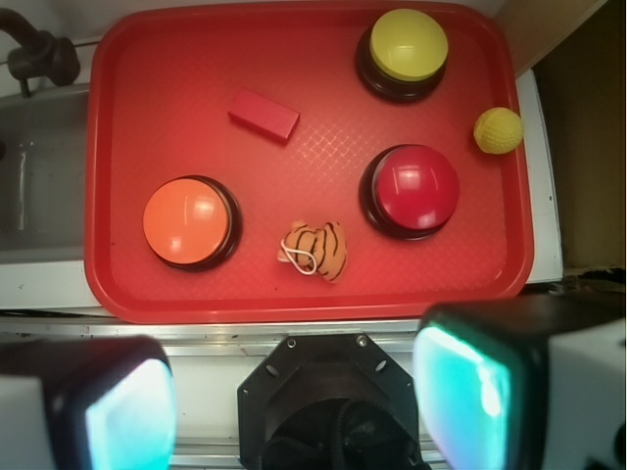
- What's the minimum gripper opening that fits around the small flat red block (meters)? Answer in a sentence.
- Measured across, the small flat red block comes to 0.031 m.
- Give me the width of the yellow ball, please. Answer in meters. Answer in a sentence.
- The real-world width of the yellow ball is close to 0.043 m.
- In the actual world, the yellow button @ column 406, row 54 is how far from the small flat red block @ column 264, row 114 (meters)? Answer in a sentence.
- The actual distance between the yellow button @ column 406, row 54 and the small flat red block is close to 0.134 m.
- Please determine how far apart the red button @ column 409, row 191 and the small tiger toy @ column 313, row 249 are. Answer in meters. Answer in a sentence.
- As the crow flies, the red button @ column 409, row 191 to the small tiger toy is 0.093 m.
- The small flat red block, length end to end (meters)? Answer in a sentence.
- The real-world length of the small flat red block comes to approximately 0.061 m.
